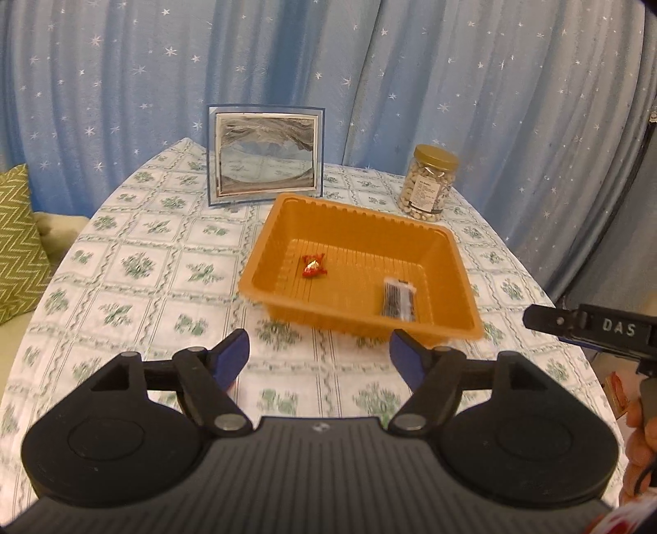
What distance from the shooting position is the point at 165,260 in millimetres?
385

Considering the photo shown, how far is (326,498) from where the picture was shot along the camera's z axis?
4.0cm

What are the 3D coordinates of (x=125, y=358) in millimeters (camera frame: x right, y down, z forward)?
(-63, 32, 81)

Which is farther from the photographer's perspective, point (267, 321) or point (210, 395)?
point (267, 321)

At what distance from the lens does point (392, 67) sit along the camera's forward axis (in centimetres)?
65.4

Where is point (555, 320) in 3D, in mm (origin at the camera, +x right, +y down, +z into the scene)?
(166, 43, 167)

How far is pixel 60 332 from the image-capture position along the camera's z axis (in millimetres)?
257

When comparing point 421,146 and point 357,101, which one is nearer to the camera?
point 421,146

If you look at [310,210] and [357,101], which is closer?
[310,210]

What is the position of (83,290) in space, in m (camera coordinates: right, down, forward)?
(-0.311, 0.040, 0.313)

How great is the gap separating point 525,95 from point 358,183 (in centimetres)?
66.4

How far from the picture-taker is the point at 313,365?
31.1 cm

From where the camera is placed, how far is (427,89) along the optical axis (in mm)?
691

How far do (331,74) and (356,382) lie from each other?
64.2 centimetres

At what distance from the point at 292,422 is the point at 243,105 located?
1.671 feet

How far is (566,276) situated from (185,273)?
1.516m

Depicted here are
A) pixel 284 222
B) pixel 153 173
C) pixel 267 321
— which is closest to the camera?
pixel 267 321

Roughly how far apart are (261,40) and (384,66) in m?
0.305

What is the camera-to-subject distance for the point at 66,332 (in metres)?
0.260

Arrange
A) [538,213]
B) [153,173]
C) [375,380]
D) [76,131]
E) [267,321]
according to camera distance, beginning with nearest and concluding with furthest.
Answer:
1. [375,380]
2. [267,321]
3. [153,173]
4. [76,131]
5. [538,213]

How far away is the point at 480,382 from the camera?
0.084 m

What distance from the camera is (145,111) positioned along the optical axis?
2.116 ft

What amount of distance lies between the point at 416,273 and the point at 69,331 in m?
0.487
